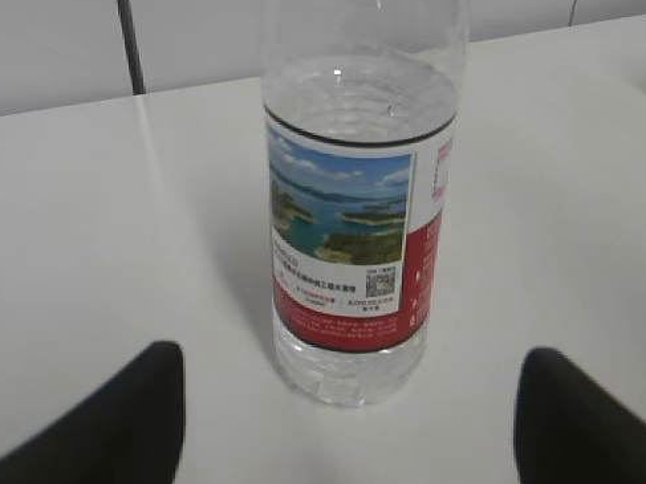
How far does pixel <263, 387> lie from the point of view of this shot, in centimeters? 26.0
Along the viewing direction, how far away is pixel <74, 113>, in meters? 0.435
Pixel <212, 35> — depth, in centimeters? 46.5
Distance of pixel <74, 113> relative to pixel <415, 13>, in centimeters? 27.0
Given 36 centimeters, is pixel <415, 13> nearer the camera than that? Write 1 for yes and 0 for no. 0
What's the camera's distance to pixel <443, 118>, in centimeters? 18.6
